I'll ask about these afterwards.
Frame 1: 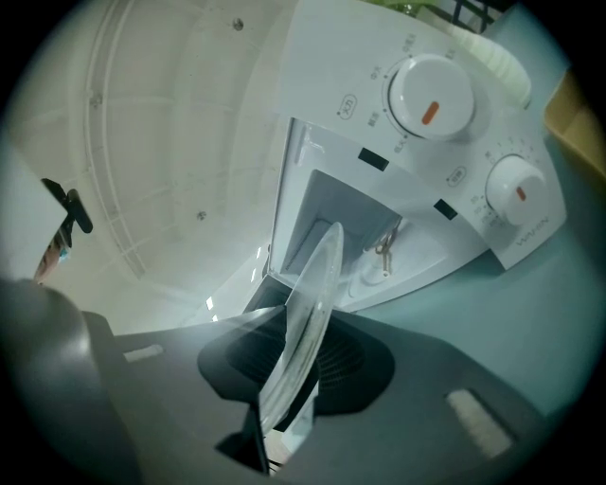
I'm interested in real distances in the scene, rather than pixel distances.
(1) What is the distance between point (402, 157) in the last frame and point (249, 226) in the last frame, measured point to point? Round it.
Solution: 340 cm.
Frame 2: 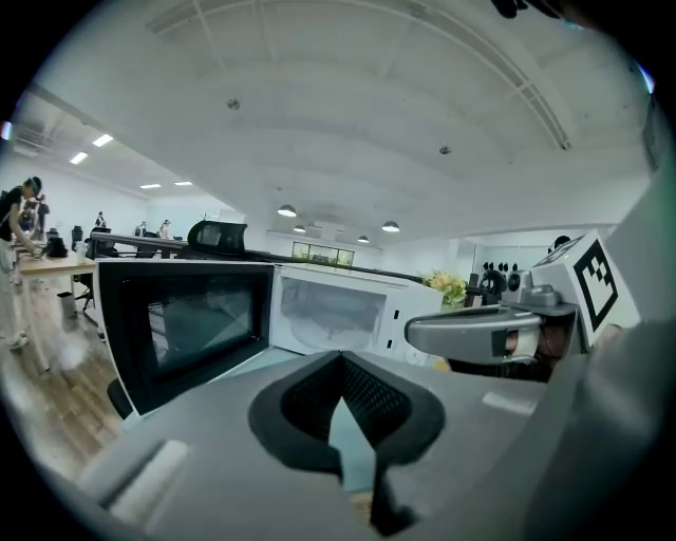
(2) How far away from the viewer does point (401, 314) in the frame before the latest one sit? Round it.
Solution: 19 cm.
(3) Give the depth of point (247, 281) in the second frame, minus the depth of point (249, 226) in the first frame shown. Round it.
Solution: -290 cm.
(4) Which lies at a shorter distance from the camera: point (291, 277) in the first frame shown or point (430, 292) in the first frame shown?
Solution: Point (430, 292) in the first frame shown.
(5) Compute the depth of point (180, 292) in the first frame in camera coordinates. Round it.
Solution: 198 cm.
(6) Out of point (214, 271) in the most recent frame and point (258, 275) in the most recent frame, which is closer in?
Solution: Point (214, 271) in the most recent frame.
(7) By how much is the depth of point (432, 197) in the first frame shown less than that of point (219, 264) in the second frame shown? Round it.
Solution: 15 cm.
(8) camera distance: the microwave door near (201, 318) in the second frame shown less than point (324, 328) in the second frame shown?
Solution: Yes.
